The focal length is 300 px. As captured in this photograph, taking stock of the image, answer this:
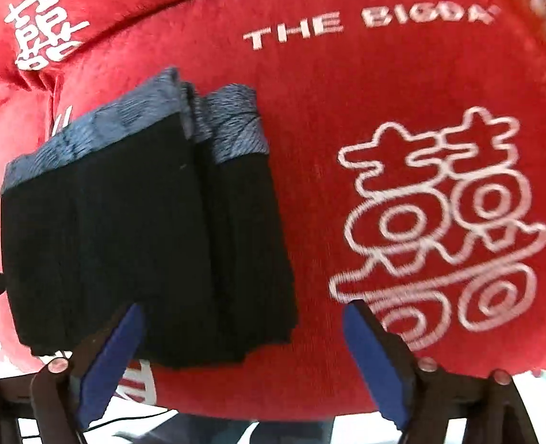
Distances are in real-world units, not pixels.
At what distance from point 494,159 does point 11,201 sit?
1.426 ft

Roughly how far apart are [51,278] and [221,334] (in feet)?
0.527

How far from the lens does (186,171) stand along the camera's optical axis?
164 mm

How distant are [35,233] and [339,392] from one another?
0.292 metres

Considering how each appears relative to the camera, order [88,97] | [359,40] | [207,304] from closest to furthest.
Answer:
[207,304]
[359,40]
[88,97]

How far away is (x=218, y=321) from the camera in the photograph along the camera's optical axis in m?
0.161

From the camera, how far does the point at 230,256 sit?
17.1cm

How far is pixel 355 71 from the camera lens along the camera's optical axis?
0.217 metres

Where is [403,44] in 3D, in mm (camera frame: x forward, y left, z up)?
(210, -121, 157)

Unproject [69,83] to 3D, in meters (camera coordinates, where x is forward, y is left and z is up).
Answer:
(0.329, 0.301, 0.213)

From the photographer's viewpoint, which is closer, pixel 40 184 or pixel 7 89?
pixel 40 184

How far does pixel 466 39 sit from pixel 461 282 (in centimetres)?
22.4

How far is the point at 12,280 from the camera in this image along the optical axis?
0.666ft

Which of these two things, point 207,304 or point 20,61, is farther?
point 20,61

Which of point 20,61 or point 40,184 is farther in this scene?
point 20,61

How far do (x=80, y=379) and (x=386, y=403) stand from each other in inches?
3.40

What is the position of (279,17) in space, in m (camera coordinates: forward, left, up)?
(0.243, -0.012, 0.202)

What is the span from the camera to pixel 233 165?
0.573 feet

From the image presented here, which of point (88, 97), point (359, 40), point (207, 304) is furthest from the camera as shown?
point (88, 97)

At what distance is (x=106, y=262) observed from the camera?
0.179 meters

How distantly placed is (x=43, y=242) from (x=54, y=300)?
0.169 feet

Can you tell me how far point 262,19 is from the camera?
0.811 ft

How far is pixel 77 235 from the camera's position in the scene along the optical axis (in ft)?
0.619
